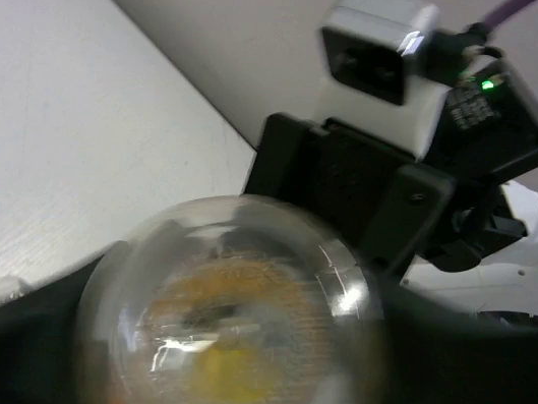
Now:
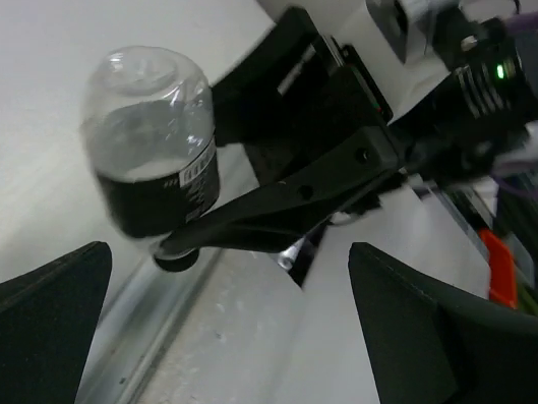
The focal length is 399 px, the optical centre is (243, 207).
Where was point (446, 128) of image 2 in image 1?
moved
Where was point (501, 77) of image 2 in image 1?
moved
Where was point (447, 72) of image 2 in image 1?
moved
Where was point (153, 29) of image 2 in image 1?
[145, 174]
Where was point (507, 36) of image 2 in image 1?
moved
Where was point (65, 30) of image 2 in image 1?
[65, 186]
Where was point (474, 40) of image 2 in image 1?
moved
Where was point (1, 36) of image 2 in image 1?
[7, 199]
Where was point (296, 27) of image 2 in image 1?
moved
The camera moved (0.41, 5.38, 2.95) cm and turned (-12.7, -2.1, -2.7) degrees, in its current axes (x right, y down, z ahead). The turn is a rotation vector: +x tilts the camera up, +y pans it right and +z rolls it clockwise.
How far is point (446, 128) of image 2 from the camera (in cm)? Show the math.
Same point in image 1: it moved, so can't triangulate
Estimated depth ≈ 23.3 cm
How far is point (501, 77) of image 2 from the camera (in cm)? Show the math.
Same point in image 1: it moved, so can't triangulate
Estimated depth ≈ 20.2 cm
